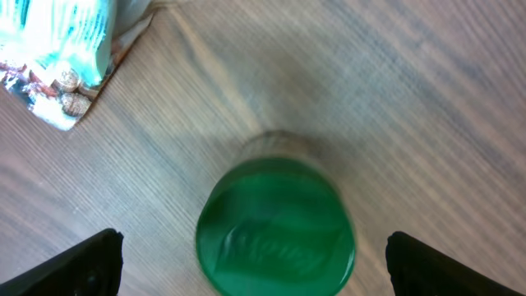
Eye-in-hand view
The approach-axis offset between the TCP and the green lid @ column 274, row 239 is 0.6 centimeters.
